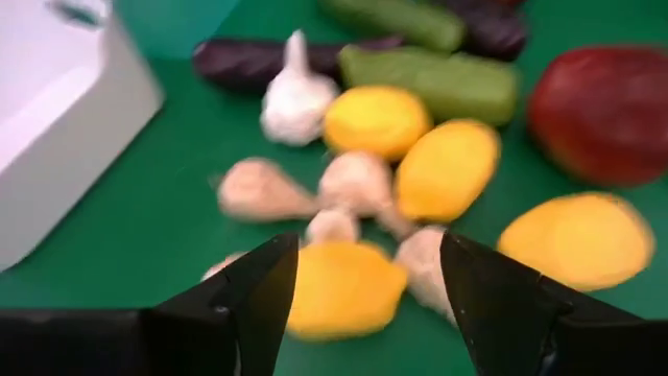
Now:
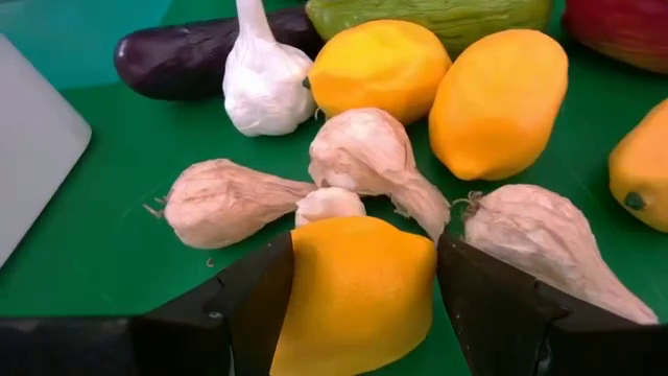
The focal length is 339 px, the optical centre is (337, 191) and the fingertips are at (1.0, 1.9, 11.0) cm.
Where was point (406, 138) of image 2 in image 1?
[387, 180]
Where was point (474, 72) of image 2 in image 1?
[432, 149]
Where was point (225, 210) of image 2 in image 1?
[259, 201]
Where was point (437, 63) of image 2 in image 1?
[414, 131]
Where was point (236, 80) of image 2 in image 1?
[275, 101]
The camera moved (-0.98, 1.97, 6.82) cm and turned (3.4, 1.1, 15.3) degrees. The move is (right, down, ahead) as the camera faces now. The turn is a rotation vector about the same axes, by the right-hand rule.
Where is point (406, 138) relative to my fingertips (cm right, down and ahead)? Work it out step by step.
Match in image 1: (387, 180)
Lens distortion: small
With the camera's turn undone = (387, 180) rotated by (-3.4, -1.1, -15.3) degrees = (378, 188)
Disparity in y = 188 - 138 = 50 px
Pixels from centre = 188 - 191 = -3 px
Depth = (focal length * move down - pixels from centre * move ahead) / disparity = (339 * 1.97 - (-3) * 6.82) / 50 = (667.83 - (-20.46)) / 50 = 688.29 / 50 = 13.8 cm
Right of the camera = (x - centre x) * depth / focal length = (406 - 337) * 13.8 / 339 = 2.8 cm
Down from the camera = (y - centre y) * depth / focal length = (138 - 191) * 13.8 / 339 = -2.2 cm
From the fingertips = (right, down, depth) - fingertips = (2.8, -2.2, 13.8) - (1.0, 1.9, 11.0) = (1.8, -4.1, 2.8) cm
Is that point where the fingertips would close? no
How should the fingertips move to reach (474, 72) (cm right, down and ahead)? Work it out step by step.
Match in image 1: (432, 149)
Lens distortion: small
With the camera's turn undone = (432, 149) rotated by (-3.4, -1.1, -15.3) degrees = (413, 147)
Disparity in y = 147 - 72 = 75 px
Pixels from centre = 147 - 191 = -44 px
Depth = (focal length * move down - pixels from centre * move ahead) / disparity = (339 * 1.97 - (-44) * 6.82) / 75 = (667.83 - (-300.08)) / 75 = 967.91 / 75 = 12.9 cm
Right of the camera = (x - centre x) * depth / focal length = (474 - 337) * 12.9 / 339 = 5.2 cm
Down from the camera = (y - centre y) * depth / focal length = (72 - 191) * 12.9 / 339 = -4.5 cm
From the fingertips = (right, down, depth) - fingertips = (5.2, -4.5, 12.9) - (1.0, 1.9, 11.0) = (4.2, -6.4, 1.9) cm
Is that point where the fingertips would close? no
